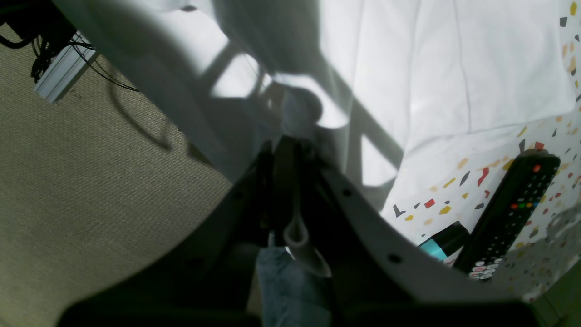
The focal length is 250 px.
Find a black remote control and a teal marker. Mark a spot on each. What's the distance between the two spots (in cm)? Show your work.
Black remote control: pixel (508, 213), depth ≈ 24.7 cm
Teal marker: pixel (442, 243), depth ≈ 24.3 cm
Offset in the image plane ≈ 7.5 cm
Depth offset = 24.7 - 24.3 = 0.4 cm
Distance = √(offset in the image plane² + depth offset²) = √(7.5² + 0.4²) = 7.5 cm
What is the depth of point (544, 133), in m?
0.238
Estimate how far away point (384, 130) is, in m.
0.176
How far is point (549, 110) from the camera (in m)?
0.219
